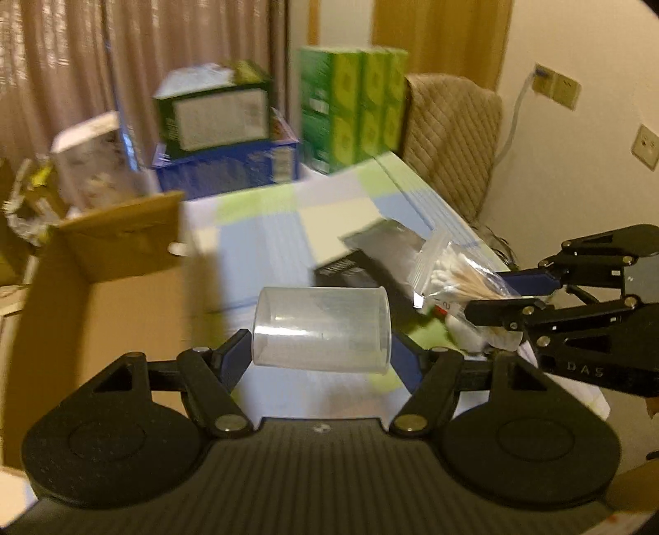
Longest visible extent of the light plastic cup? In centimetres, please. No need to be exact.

around 6cm

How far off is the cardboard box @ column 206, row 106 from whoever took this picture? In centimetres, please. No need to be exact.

around 44cm

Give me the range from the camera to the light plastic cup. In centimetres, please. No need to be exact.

around 13cm

